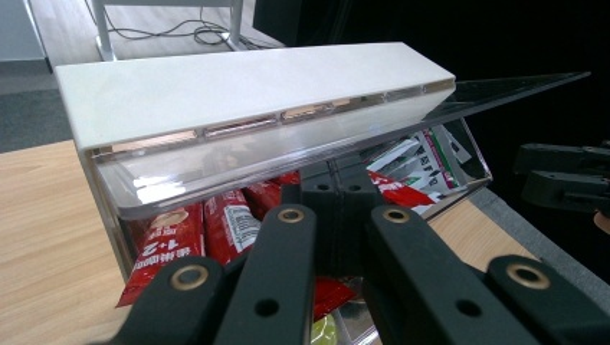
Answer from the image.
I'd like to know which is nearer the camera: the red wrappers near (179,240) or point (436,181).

the red wrappers near (179,240)

